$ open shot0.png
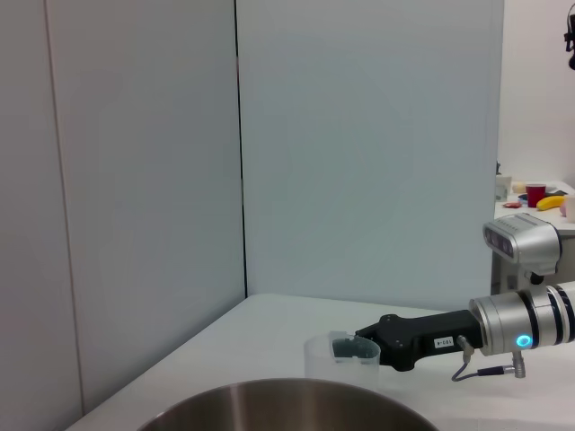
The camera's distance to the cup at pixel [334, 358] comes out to 522 mm.
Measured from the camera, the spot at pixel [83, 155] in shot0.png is 567 mm away.
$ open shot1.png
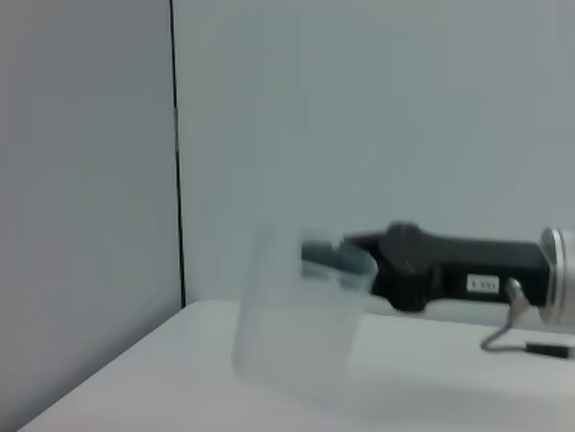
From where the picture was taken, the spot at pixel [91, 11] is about 745 mm away.
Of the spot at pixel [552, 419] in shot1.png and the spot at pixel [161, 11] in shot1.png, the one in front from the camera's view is the spot at pixel [552, 419] in shot1.png.
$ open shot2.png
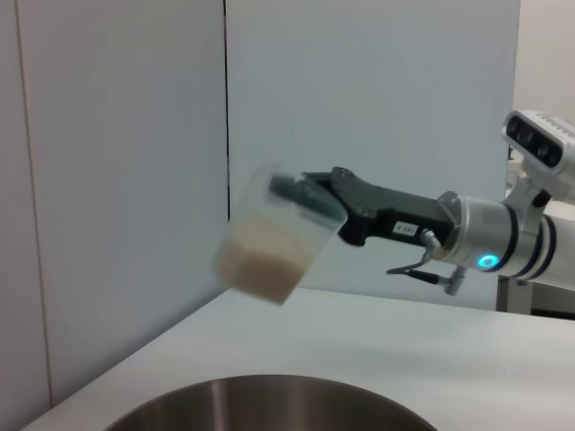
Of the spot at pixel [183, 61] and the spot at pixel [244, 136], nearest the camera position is the spot at pixel [183, 61].
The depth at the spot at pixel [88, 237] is 619 mm.
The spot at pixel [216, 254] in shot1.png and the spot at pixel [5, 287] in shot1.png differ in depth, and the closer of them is the spot at pixel [5, 287] in shot1.png.
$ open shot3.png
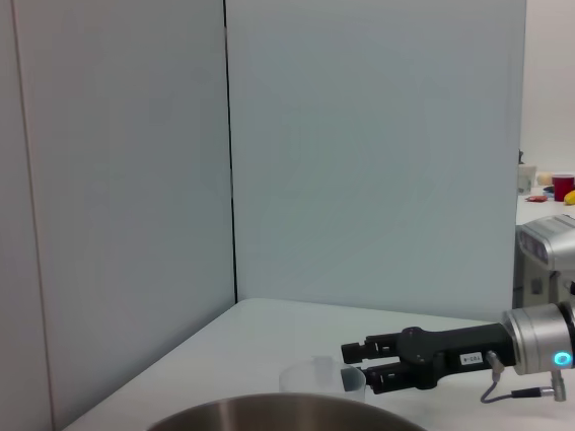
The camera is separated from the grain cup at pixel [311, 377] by 531 mm.
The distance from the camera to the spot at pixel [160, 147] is 728 mm.
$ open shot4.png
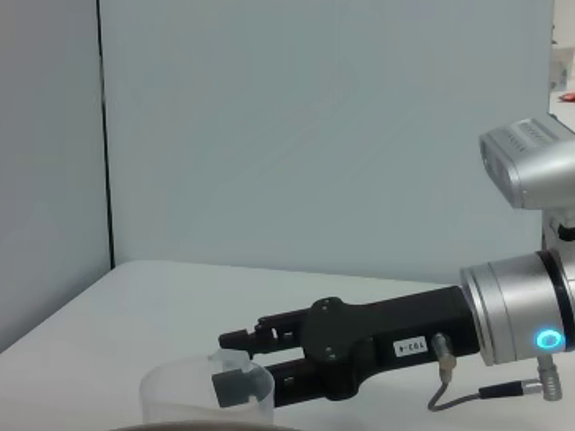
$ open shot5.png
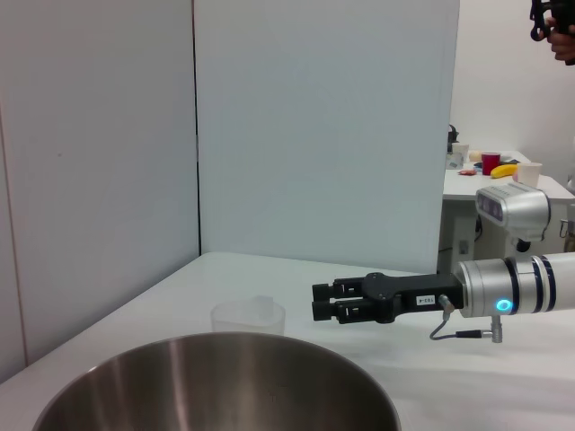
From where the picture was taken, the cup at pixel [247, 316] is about 532 mm away.
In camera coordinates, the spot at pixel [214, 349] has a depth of 443 mm.
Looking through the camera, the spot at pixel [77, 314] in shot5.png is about 655 mm away.
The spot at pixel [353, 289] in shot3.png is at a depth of 905 mm.
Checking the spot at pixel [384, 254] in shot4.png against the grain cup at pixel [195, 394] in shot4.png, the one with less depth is the grain cup at pixel [195, 394] in shot4.png.
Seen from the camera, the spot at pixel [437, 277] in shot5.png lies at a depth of 537 mm.
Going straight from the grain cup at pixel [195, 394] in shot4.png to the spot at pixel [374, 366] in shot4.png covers 102 mm.
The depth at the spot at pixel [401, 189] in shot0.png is 840 mm.
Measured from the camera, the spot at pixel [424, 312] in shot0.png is 851 mm away.
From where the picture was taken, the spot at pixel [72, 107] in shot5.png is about 611 mm away.
